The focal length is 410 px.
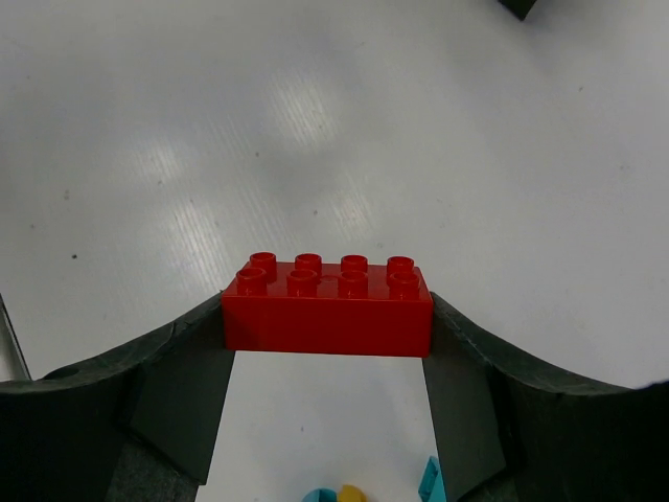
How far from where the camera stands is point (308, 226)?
36.1 cm

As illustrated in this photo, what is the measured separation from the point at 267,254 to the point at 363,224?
0.717 feet

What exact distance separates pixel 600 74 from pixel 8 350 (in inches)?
22.91

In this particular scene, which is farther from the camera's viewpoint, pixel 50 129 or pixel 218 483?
pixel 50 129

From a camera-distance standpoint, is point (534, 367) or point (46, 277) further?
point (46, 277)

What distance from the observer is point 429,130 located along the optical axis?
0.371 m

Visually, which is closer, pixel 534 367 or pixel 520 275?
pixel 534 367

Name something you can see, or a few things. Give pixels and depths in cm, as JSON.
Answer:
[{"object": "red two-by-four brick", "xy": [325, 311], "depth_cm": 12.4}]

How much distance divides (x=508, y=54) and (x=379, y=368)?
30.9 centimetres

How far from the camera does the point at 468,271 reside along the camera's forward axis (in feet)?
1.174

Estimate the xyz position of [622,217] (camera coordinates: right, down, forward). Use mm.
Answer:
(250, -28, 363)

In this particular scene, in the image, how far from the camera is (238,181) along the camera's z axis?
0.365 m

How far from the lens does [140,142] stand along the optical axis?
1.209 ft

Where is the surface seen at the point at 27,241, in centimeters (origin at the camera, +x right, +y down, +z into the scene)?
(-27.9, -0.7, 35.9)

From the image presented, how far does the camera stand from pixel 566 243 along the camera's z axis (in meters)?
0.361

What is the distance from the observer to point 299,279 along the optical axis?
129 mm

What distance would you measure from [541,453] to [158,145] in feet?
1.267

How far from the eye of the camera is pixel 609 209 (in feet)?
1.194
